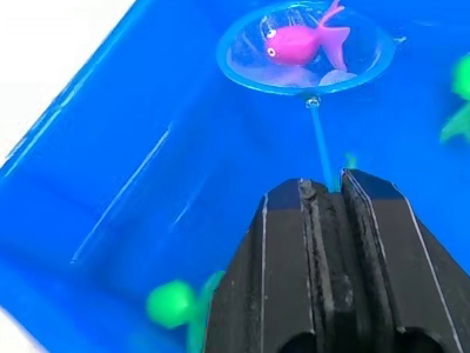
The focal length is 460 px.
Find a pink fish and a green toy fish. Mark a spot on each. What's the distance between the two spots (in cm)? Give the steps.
Pink fish: pixel (293, 44), depth ≈ 19.0 cm
Green toy fish: pixel (173, 305), depth ≈ 17.4 cm
Difference across the image ≈ 11.3 cm
Depth difference = 19.0 - 17.4 = 1.6 cm
Straight-line distance = √(difference across the image² + depth difference²) = √(11.3² + 1.6²) = 11.4 cm
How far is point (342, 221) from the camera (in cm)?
7.6
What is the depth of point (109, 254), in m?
0.208
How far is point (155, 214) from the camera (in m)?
0.215
